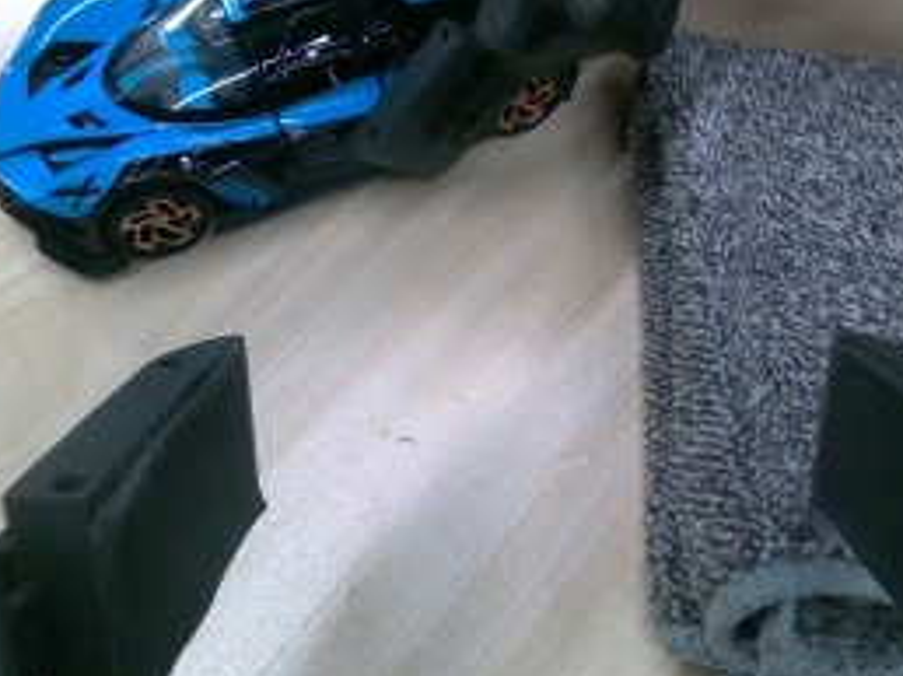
The car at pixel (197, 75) would end up on which side, right or left, if the picture were turned through 180°?
Answer: right
If the wheel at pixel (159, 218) were shoved to the right across the picture, would it head toward the middle or the edge?
Answer: the middle
Which half of the photo would a careless crop have to discard to lose the wheel, right or left?
Answer: left
